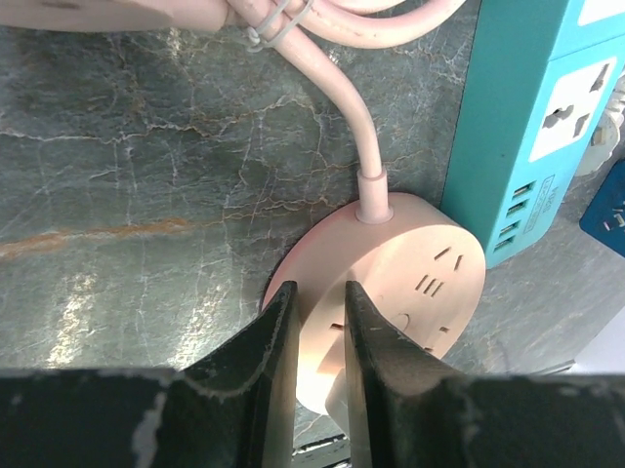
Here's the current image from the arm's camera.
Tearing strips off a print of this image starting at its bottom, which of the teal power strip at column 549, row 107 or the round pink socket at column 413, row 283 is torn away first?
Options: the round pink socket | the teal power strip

the round pink socket

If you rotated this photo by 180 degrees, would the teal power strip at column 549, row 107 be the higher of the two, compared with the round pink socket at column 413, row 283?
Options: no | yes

no

